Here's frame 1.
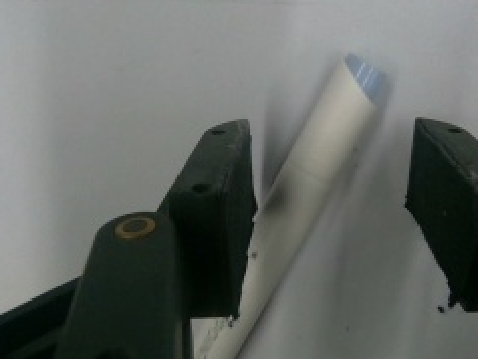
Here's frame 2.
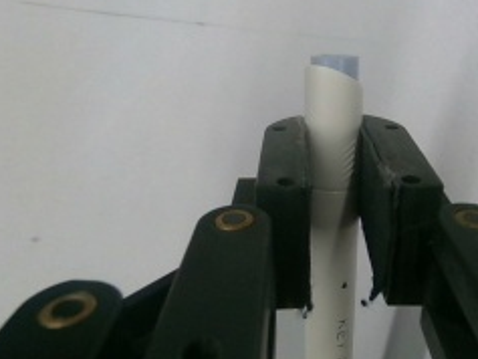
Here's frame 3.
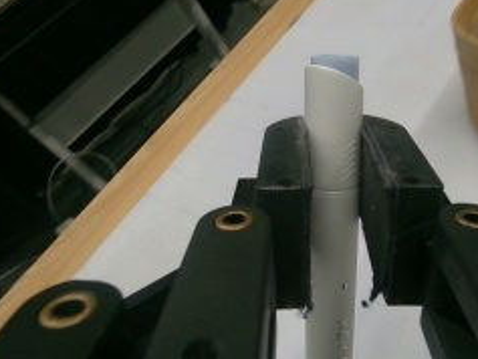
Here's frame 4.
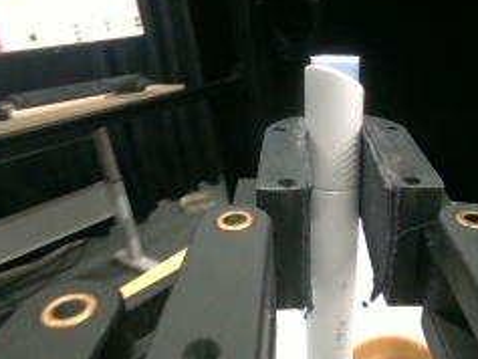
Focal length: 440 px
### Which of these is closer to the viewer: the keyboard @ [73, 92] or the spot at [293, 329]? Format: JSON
{"estimate": "spot at [293, 329]"}

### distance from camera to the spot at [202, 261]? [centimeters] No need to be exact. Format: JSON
{"estimate_cm": 7}

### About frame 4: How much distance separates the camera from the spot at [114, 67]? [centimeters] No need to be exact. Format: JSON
{"estimate_cm": 204}

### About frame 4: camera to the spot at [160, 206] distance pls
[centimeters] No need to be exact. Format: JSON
{"estimate_cm": 239}

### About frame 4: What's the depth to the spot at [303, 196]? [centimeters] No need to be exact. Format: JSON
{"estimate_cm": 8}

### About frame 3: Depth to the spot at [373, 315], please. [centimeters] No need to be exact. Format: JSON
{"estimate_cm": 22}

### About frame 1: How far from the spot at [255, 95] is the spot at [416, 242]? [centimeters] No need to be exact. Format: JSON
{"estimate_cm": 6}

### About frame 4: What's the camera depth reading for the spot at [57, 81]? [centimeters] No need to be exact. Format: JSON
{"estimate_cm": 185}

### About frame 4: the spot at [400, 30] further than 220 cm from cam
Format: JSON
{"estimate": false}

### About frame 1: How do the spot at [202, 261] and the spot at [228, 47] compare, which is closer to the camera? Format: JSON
{"estimate": "spot at [202, 261]"}

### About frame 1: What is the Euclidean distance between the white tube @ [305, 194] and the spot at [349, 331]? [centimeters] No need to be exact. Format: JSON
{"estimate_cm": 4}

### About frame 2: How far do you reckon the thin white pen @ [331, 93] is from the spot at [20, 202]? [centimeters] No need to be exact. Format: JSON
{"estimate_cm": 19}

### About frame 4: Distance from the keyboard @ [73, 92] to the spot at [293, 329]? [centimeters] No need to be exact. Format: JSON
{"estimate_cm": 128}

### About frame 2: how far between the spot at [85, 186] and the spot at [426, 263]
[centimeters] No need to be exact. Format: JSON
{"estimate_cm": 17}

